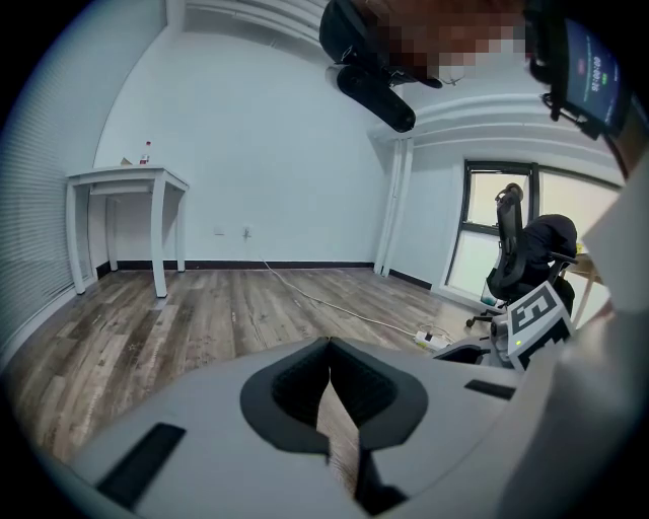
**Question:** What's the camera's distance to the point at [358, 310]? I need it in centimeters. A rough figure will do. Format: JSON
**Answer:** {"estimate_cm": 103}

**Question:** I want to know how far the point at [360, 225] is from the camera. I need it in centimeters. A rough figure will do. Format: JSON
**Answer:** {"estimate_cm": 216}

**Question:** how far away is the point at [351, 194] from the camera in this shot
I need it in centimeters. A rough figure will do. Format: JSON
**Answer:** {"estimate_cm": 193}

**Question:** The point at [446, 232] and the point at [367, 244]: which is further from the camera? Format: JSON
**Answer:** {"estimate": "point at [367, 244]"}

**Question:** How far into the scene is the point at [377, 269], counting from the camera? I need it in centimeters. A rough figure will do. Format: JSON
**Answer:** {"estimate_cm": 221}

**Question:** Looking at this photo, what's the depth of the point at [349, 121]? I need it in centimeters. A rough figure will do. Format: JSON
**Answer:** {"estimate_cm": 161}

